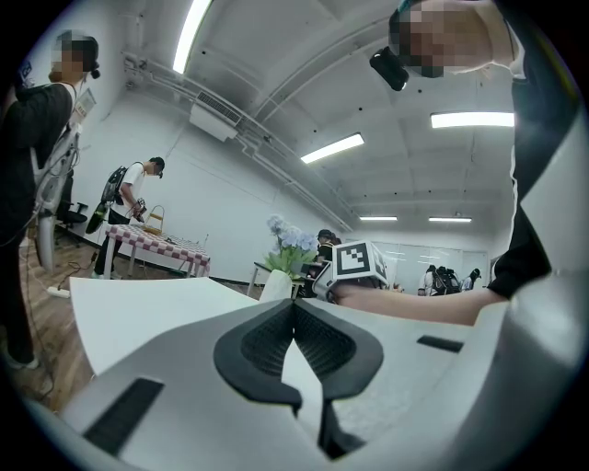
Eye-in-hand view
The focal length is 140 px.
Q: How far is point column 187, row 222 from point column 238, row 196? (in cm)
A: 123 centimeters
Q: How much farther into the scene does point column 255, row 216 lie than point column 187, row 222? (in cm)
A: 99 centimeters
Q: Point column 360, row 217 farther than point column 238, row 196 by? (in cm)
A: 143 centimeters
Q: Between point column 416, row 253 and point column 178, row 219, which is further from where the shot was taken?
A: point column 416, row 253
